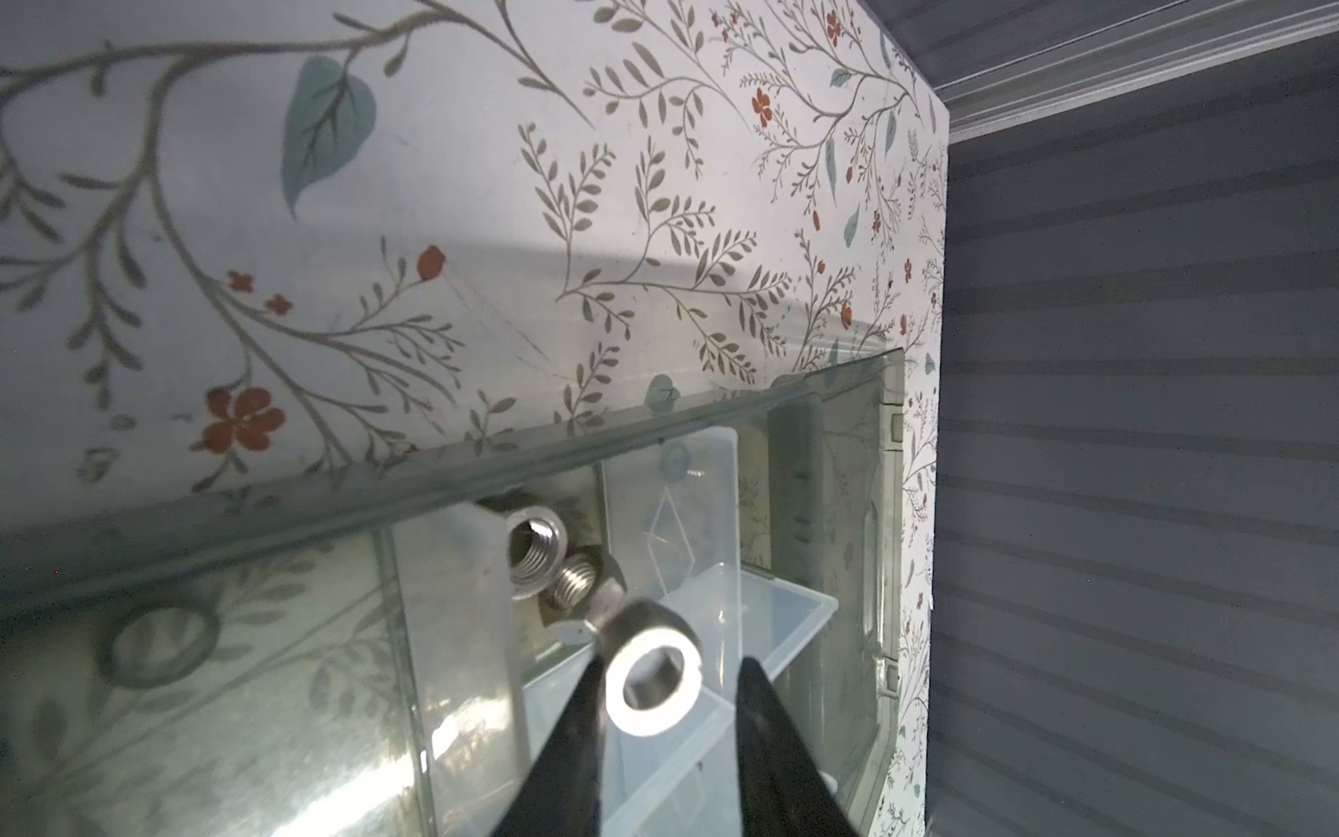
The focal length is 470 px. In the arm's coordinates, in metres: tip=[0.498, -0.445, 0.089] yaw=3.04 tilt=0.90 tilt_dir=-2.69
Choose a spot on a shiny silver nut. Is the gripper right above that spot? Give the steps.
Shiny silver nut: at (653, 682)
Where the gripper would land: (666, 691)
Error right in the image ≈ -0.004 m
Error up in the image ≈ 0.003 m
Image right, in the arm's axes = (cos(yaw), sin(yaw)) = (cos(3.04), sin(3.04)) = (-0.995, 0.101)
Image up, in the arm's axes = (-sin(yaw), cos(yaw)) = (-0.101, -0.995)
Move = error right · image right + error up · image up = -0.004 · (-0.995, 0.101) + 0.003 · (-0.101, -0.995) = (0.004, -0.003) m
Goal = tip + move = (0.498, -0.445) + (0.004, -0.003) = (0.502, -0.448) m
Distance to move = √(0.004² + (-0.003)²) = 0.005 m
Lined up (within 0.02 m)? 0.005 < 0.02, so yes
